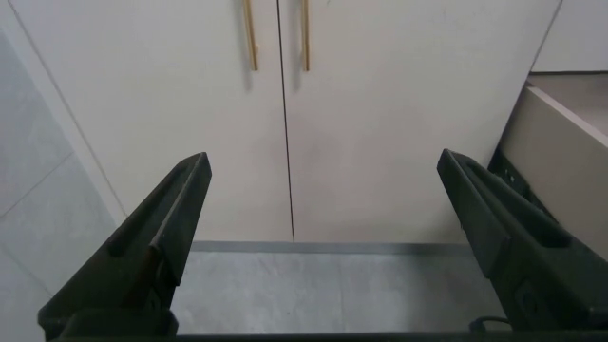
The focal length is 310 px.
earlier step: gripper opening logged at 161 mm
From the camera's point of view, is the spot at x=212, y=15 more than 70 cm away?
Nope
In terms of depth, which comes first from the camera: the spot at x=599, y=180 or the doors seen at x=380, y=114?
spot at x=599, y=180
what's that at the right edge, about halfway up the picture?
it looks like a beige drawer that's been pulled open.
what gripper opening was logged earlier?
161 mm
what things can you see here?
a pair of pale cabinet doors with gold handles, a grey tiled floor, an open drawer on the right and two black gripper fingers.
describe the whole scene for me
the camera is looking past two dark gripper fingers at a closed pale cabinet. the floor around it is grey tile, and something like a drawer is pulled open on the right. nothing is being held between the fingers.
